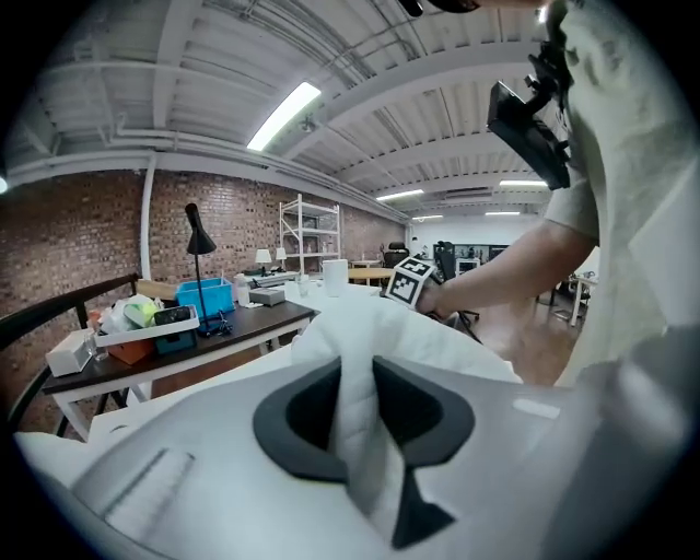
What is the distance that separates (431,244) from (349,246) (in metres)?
3.004

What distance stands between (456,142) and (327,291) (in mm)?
3128

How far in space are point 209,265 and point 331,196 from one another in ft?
9.867

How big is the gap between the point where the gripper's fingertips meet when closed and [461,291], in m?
0.232

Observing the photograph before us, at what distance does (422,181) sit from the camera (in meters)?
3.868

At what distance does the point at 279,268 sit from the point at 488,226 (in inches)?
241.08

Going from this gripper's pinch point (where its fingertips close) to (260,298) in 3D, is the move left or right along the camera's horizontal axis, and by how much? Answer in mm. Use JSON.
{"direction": "left", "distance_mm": 565}

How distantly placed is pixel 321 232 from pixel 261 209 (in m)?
1.146

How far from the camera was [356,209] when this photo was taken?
459.4 cm

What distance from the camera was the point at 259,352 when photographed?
1.603 meters

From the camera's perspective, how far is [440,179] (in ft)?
11.881

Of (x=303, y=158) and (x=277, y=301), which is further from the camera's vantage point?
(x=303, y=158)

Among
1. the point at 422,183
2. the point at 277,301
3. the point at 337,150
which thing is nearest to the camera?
the point at 277,301

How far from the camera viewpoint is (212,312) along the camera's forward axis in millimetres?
698

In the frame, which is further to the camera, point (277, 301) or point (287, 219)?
point (287, 219)

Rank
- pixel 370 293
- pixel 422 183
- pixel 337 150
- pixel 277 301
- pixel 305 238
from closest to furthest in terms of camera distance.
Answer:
pixel 277 301
pixel 370 293
pixel 337 150
pixel 305 238
pixel 422 183

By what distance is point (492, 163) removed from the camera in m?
2.563

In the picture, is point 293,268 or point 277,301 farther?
point 293,268

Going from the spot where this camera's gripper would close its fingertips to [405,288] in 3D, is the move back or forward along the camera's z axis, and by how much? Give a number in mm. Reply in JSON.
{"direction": "forward", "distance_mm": 200}

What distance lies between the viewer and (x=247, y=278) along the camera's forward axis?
6.410 ft

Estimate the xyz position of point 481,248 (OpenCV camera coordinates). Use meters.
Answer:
(4.281, -0.915, 4.762)

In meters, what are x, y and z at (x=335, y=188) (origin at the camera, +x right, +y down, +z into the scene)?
(-0.471, -2.082, 3.662)

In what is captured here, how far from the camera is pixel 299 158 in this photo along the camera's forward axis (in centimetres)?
274.3

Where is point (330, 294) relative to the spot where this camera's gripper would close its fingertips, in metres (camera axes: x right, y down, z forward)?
(-0.161, 0.067, 0.927)

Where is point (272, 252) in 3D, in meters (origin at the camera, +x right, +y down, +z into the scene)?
(-1.498, -0.435, 2.823)

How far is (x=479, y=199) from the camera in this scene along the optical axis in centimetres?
385.5

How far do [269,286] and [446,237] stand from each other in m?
5.490
